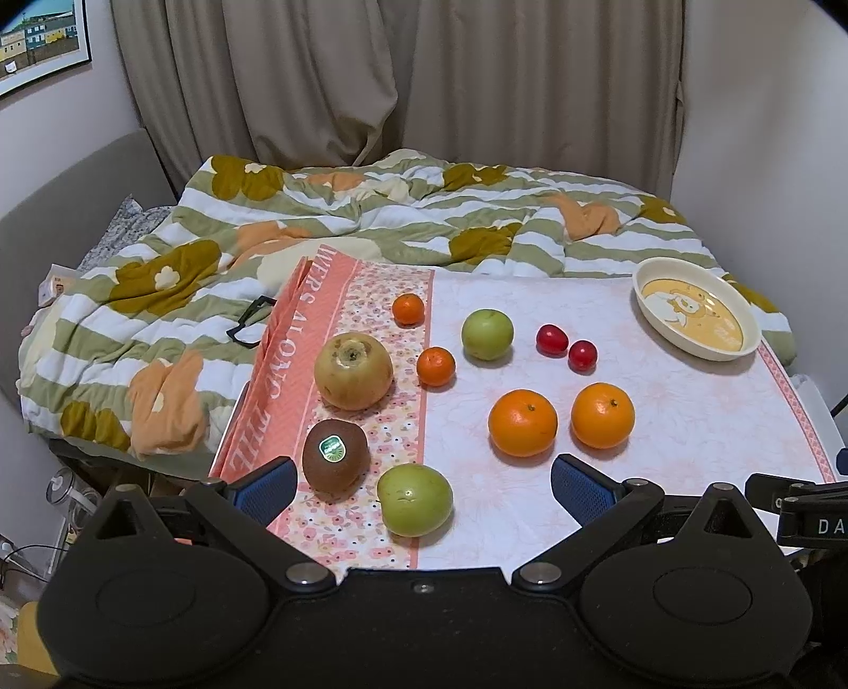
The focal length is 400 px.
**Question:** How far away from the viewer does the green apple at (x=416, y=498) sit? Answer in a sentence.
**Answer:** The green apple at (x=416, y=498) sits 25.8 cm from the camera.

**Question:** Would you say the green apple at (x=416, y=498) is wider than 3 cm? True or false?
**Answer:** true

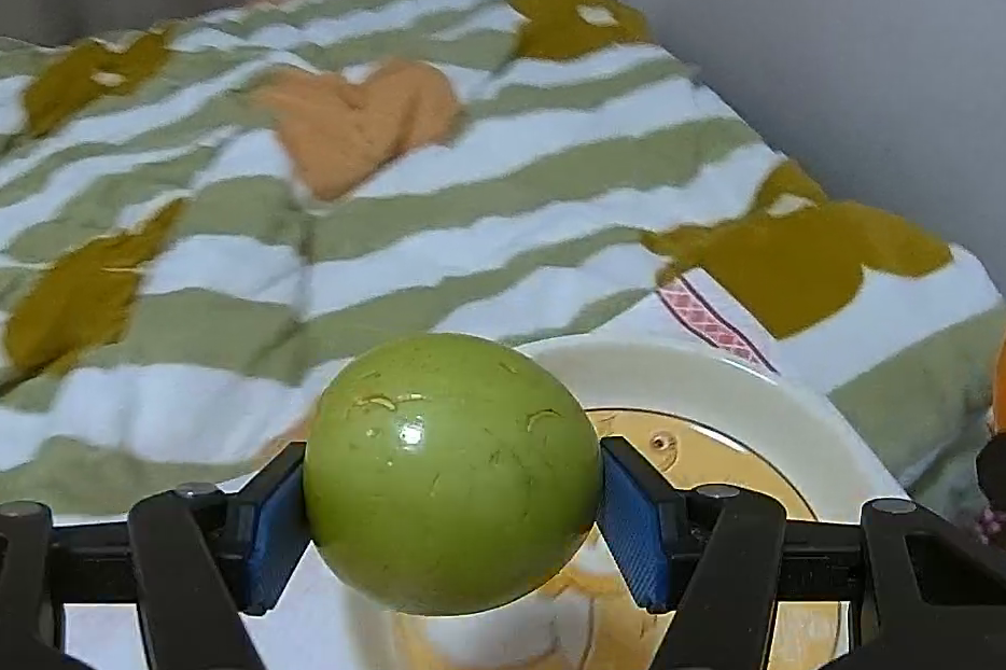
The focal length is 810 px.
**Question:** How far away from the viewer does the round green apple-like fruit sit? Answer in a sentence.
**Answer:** The round green apple-like fruit sits 12.1 cm from the camera.

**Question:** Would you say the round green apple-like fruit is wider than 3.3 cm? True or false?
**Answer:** true

